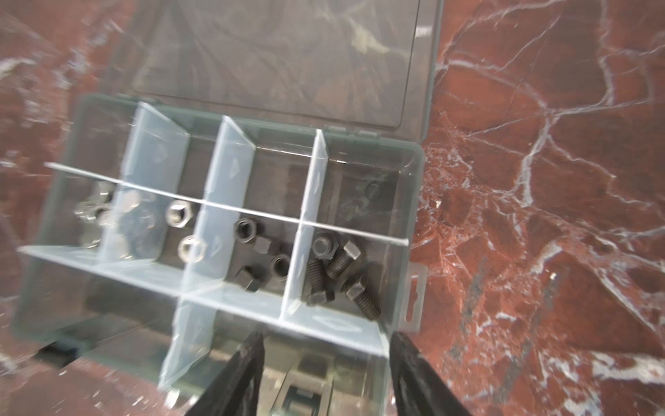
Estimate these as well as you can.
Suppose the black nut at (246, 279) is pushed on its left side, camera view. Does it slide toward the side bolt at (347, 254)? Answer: yes
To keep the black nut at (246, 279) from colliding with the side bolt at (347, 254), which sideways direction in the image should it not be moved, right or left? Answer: right
